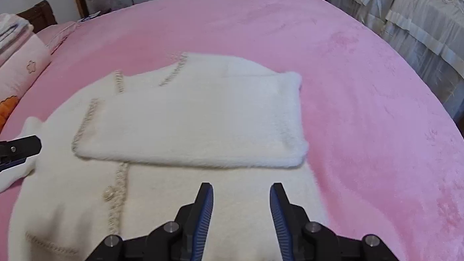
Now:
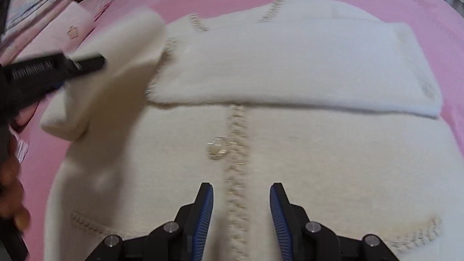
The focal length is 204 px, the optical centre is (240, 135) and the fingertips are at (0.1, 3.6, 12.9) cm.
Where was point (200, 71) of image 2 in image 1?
[107, 132]
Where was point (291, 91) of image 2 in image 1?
[159, 152]
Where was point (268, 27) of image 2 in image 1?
[164, 91]
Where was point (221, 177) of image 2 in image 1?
[107, 213]
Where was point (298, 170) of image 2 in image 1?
[153, 213]
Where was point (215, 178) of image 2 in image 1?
[104, 213]
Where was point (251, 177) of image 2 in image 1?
[124, 215]
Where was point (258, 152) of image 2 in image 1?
[131, 198]
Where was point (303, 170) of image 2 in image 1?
[156, 213]
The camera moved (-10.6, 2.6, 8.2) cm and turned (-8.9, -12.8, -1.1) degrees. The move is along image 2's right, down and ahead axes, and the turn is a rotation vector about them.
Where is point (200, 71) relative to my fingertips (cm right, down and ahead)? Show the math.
In image 1: (107, 132)
Lens distortion: too large to triangulate
Depth by eye ≈ 25.8 cm
Right of the camera ≈ -5.4 cm
Down from the camera ≈ -8.6 cm
Offset = (right, down, depth) - fingertips = (-5.4, -8.6, 25.8) - (0.1, 3.6, 12.9) = (-5.5, -12.2, 12.9) cm
Would closing now pinch that exact spot? no
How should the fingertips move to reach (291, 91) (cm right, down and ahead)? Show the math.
In image 1: (159, 152)
Lens distortion: too large to triangulate
Depth by eye ≈ 20.9 cm
Right of the camera ≈ 5.4 cm
Down from the camera ≈ -4.7 cm
Offset = (right, down, depth) - fingertips = (5.4, -4.7, 20.9) - (0.1, 3.6, 12.9) = (5.3, -8.3, 8.0) cm
Would closing now pinch that exact spot? no
